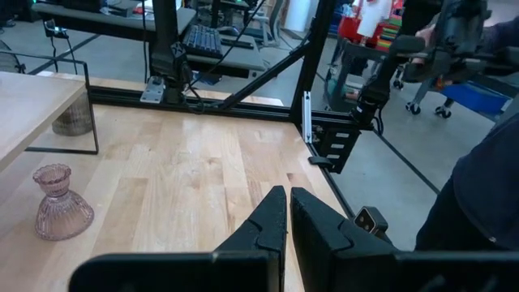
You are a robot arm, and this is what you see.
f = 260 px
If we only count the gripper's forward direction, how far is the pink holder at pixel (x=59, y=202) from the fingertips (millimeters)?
Still 204 mm.
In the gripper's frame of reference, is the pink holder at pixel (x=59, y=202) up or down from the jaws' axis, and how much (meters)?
Move 0.130 m down.
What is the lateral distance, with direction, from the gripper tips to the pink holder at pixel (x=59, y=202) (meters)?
Probably 0.280 m to the left.
